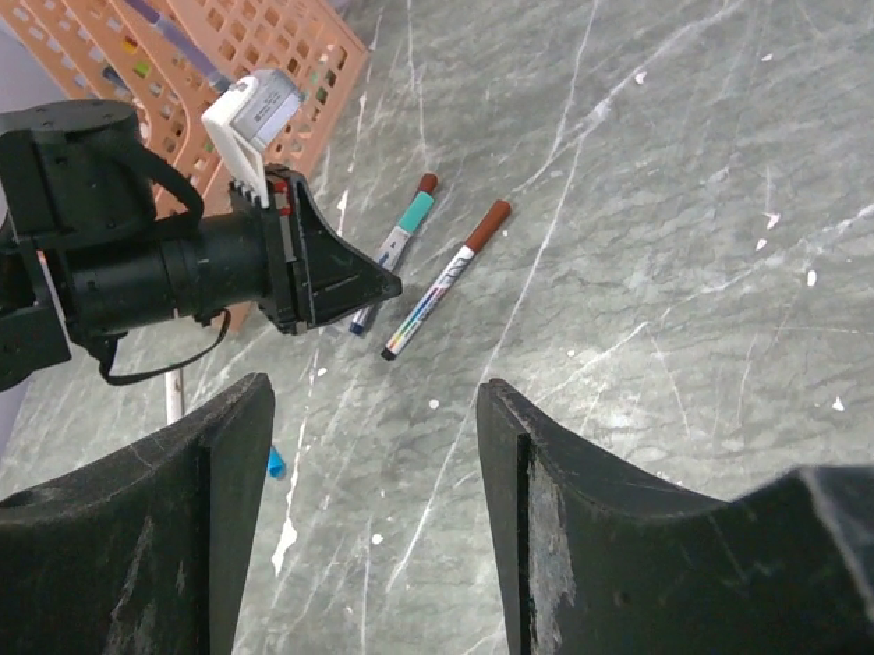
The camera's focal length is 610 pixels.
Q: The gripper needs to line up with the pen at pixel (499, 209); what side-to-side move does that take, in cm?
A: 7.7cm to the right
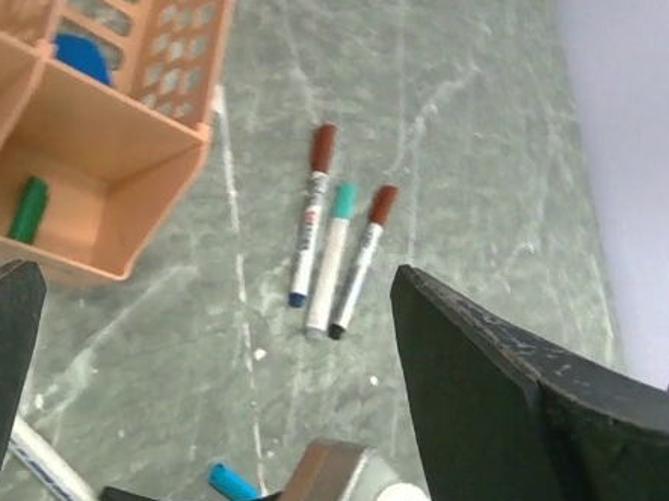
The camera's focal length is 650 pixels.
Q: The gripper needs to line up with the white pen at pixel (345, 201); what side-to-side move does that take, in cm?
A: 7.9cm to the right
